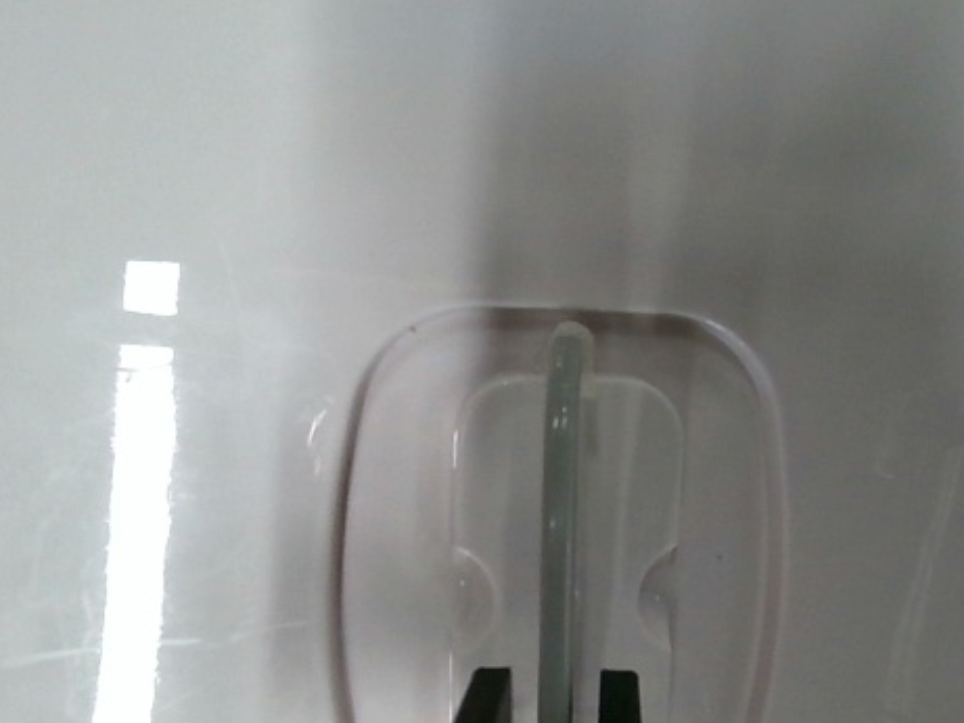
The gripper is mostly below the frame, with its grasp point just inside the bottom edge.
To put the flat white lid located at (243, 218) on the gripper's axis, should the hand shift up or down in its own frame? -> Up
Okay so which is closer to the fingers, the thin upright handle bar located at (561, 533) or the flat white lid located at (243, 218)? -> The thin upright handle bar
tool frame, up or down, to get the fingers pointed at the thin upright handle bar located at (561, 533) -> Up
